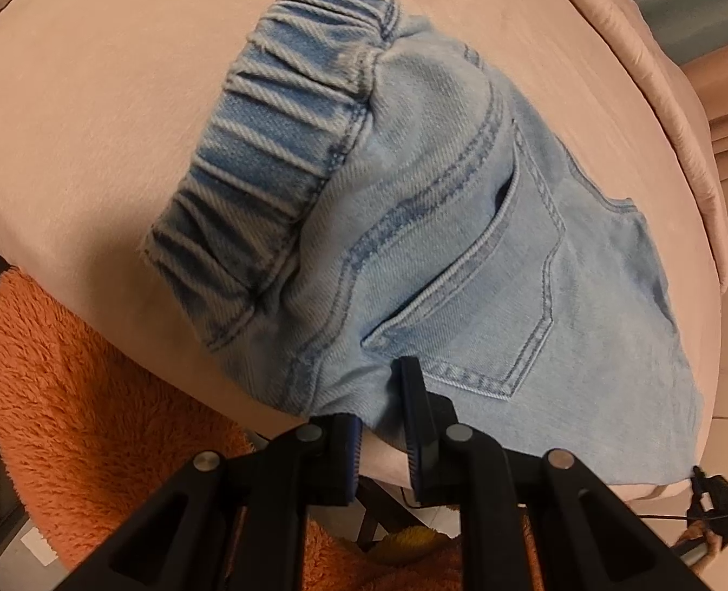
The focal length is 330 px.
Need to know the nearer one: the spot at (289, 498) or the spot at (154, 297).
The spot at (289, 498).
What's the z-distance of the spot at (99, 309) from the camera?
3.4 inches.
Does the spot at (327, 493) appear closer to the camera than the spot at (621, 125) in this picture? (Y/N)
Y.
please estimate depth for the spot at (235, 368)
3.7 inches.
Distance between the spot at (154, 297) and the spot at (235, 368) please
1.5 inches.
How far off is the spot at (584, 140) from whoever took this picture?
8.5 inches.
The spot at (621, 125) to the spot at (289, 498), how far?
18.9 inches.
